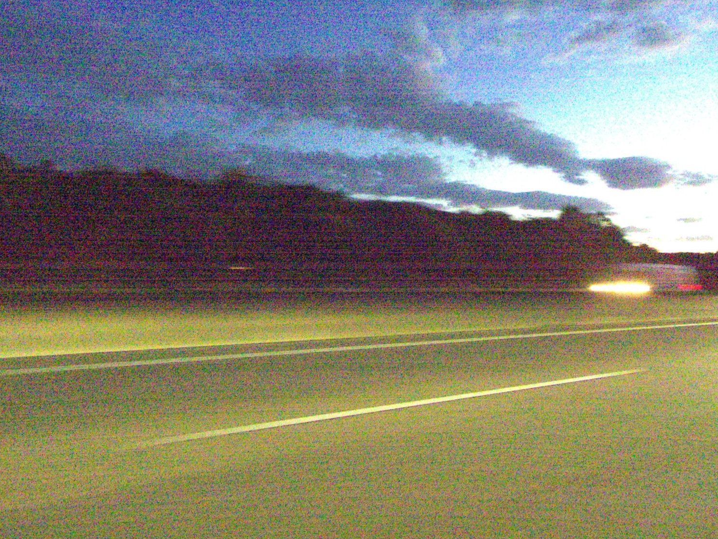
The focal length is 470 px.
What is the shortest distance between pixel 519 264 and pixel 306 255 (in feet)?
77.6

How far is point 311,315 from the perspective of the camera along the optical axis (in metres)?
10.0

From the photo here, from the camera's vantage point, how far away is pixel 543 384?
245 inches

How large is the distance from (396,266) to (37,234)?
25593 millimetres

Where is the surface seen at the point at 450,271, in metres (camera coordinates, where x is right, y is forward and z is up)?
(8.29, 42.91, -0.15)

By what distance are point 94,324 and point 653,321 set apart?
1574 centimetres

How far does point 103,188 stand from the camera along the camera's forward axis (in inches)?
1233

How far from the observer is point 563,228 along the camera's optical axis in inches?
2464

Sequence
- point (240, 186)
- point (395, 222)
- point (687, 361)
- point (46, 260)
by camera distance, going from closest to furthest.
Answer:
point (687, 361)
point (46, 260)
point (240, 186)
point (395, 222)

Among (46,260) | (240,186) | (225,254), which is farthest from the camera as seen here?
(240,186)

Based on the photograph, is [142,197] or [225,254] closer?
[142,197]

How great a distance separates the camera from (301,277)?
1373 inches

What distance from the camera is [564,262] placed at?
50.4 metres

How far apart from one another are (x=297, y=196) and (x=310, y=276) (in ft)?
27.0

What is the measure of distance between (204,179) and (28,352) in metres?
39.3

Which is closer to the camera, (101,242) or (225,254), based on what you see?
(101,242)

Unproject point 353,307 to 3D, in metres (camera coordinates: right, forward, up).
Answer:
(-0.11, 10.49, -0.80)

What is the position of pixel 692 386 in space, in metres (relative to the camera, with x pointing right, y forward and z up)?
(4.49, 6.25, -1.51)

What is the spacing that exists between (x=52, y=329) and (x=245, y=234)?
27539 mm

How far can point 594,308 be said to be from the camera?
14.6m

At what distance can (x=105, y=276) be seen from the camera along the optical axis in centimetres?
2891

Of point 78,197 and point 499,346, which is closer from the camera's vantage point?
point 499,346

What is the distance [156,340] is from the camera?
8.44 metres
